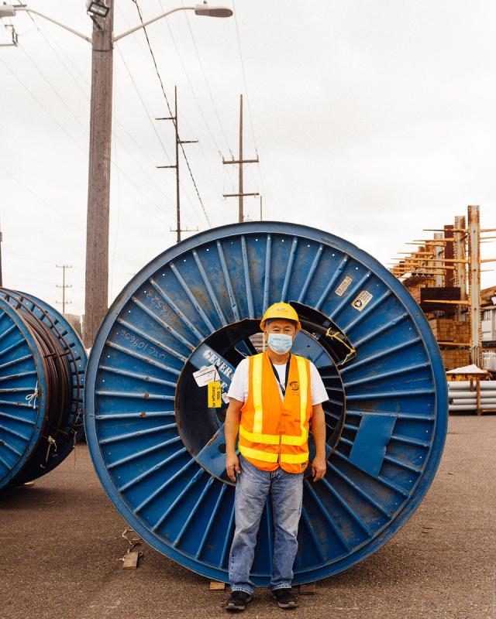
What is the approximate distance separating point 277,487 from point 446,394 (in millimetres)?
1369

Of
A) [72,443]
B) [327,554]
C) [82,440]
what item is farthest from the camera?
[82,440]

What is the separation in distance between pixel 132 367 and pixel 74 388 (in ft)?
12.0

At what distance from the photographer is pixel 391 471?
190 inches

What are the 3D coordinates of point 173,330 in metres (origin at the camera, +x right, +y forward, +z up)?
(-0.57, 5.12, -0.16)

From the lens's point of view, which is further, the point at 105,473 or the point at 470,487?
the point at 470,487

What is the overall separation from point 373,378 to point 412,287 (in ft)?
80.1

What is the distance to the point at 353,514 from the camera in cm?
474

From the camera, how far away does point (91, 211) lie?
10.4m

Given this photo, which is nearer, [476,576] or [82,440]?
[476,576]

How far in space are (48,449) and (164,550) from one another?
3.19 meters

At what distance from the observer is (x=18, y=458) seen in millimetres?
7195

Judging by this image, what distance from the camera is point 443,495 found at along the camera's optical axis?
799 cm

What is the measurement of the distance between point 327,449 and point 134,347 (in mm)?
1649

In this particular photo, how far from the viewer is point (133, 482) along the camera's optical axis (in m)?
5.02

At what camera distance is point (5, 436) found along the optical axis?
7.27m

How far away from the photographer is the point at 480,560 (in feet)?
17.6

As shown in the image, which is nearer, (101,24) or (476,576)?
(476,576)

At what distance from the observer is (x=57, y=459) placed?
838 centimetres

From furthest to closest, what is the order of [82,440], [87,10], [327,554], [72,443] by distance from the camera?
[82,440] → [87,10] → [72,443] → [327,554]

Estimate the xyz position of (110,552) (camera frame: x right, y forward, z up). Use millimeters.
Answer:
(-1147, 5629, -2033)

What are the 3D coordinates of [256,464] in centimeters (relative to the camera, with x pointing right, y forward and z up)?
(6, 442, -102)

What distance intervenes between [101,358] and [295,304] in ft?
5.08
